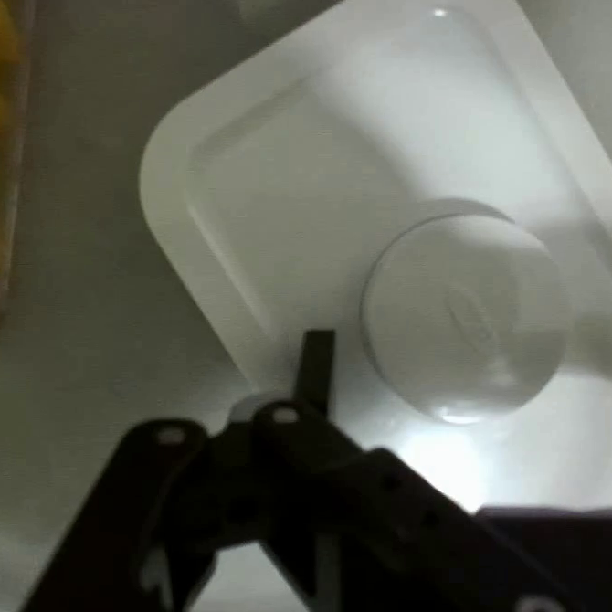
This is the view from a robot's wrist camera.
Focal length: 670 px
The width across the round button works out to 5 cm.
